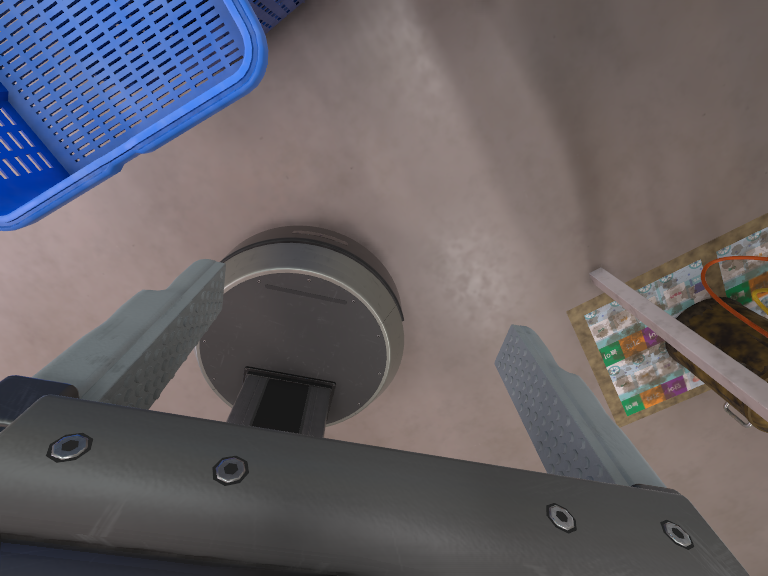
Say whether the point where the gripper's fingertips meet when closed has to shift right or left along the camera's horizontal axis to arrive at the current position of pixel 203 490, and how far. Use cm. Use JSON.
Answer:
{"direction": "left", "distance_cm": 1.8}

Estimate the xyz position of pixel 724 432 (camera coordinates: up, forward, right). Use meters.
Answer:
(-0.547, 1.471, 1.289)

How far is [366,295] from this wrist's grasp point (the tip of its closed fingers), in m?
0.759

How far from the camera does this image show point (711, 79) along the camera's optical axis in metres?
0.960

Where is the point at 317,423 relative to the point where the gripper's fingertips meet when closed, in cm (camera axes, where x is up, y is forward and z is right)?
(-29.3, 72.1, -14.4)

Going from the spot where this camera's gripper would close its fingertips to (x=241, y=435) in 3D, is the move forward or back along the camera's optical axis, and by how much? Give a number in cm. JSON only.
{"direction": "back", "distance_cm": 9.3}

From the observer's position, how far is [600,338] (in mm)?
1273

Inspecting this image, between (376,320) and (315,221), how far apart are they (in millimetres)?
349

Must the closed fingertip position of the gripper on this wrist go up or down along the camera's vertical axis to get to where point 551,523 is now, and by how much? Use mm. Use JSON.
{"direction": "down", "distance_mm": 25}

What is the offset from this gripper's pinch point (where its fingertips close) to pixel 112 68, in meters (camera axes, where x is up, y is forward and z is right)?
(0.329, 0.410, -0.387)

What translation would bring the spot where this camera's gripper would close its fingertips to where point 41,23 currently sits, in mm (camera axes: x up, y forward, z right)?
(377, 385, -468)

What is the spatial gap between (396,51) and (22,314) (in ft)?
4.308

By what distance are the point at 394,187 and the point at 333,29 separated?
0.386m

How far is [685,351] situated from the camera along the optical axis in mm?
822

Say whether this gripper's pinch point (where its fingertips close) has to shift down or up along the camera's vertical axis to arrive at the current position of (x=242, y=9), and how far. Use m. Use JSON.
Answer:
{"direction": "up", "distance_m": 0.305}

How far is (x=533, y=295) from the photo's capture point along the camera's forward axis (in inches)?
47.18

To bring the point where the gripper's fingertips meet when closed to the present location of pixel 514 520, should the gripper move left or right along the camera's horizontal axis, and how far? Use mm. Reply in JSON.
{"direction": "right", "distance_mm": 25}

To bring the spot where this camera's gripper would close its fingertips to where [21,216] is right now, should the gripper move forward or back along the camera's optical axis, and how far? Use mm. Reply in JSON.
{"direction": "forward", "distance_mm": 341}

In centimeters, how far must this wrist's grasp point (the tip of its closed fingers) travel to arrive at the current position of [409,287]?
102.5

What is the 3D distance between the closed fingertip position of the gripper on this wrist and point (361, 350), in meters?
0.823
